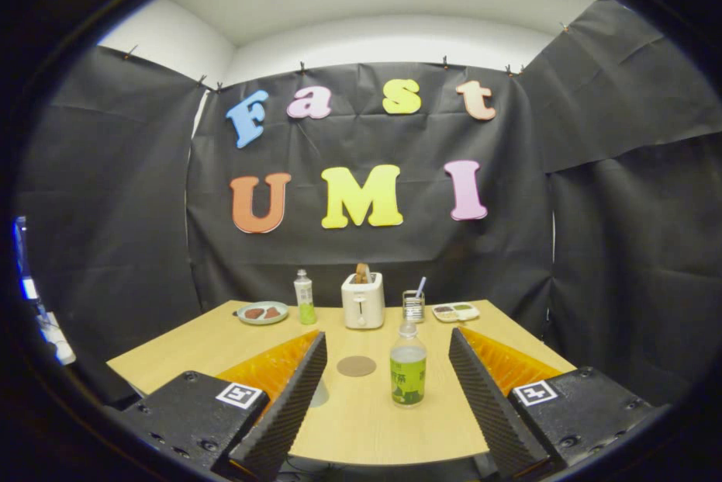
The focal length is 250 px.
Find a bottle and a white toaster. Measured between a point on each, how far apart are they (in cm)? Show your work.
Bottle: at (408, 367), depth ≈ 34.0 cm
White toaster: at (363, 300), depth ≈ 72.9 cm
Difference in the image plane ≈ 10.9 cm
Depth difference = 72.9 − 34.0 = 38.9 cm
Total distance = √(difference in the image plane² + depth difference²) = √(10.9² + 38.9²) = 40.4 cm
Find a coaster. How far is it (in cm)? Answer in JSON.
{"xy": [357, 365], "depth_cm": 51.5}
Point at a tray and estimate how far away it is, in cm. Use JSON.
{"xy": [455, 311], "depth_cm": 79.7}
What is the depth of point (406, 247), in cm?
102.5
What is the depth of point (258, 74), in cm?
107.9
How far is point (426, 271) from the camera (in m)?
1.02
